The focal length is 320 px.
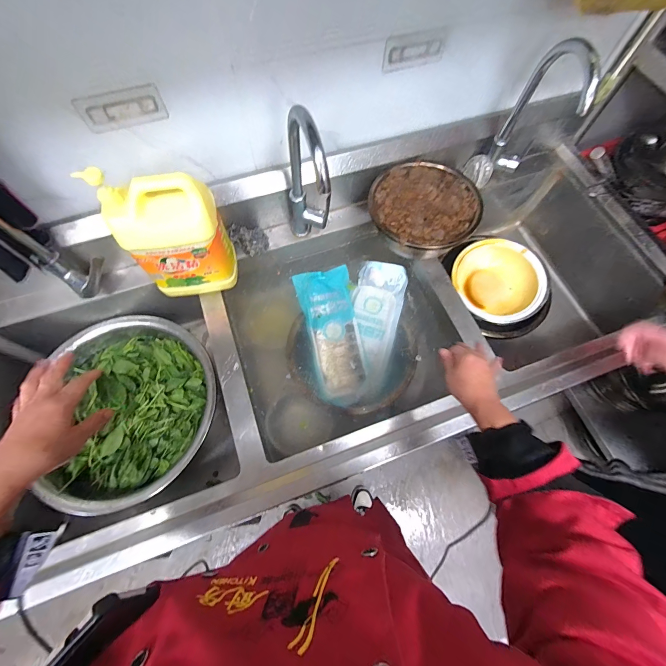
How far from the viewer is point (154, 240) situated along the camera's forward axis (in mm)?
611

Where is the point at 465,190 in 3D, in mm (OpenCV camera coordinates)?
(340, -365, 832)

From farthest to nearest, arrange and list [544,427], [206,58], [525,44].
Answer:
[544,427]
[525,44]
[206,58]

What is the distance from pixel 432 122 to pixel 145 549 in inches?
44.25

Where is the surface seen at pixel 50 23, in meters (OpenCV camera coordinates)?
(-0.424, -0.465, 0.488)

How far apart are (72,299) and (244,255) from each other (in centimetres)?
44.1

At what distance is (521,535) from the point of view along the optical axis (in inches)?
13.74

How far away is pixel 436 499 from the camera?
1374mm

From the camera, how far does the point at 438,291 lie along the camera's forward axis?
85.3 cm

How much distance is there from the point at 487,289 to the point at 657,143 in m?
0.76

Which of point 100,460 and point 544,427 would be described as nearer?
point 100,460

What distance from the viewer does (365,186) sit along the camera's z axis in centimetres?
89.5

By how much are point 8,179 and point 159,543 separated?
27.95 inches

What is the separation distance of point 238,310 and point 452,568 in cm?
120.8

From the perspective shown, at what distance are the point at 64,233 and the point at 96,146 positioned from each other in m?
0.21

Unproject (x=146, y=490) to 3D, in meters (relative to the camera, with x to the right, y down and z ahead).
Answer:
(-0.429, 0.362, 0.746)

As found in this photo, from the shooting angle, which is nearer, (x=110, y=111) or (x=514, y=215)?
(x=110, y=111)

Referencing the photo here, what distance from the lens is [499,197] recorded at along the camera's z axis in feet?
3.46

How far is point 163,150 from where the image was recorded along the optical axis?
66.6 cm

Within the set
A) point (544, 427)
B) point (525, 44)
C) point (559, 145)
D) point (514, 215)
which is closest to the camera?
point (525, 44)

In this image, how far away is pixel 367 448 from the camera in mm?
682

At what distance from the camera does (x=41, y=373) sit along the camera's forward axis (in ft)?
1.34

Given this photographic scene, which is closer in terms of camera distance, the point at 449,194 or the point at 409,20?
the point at 409,20
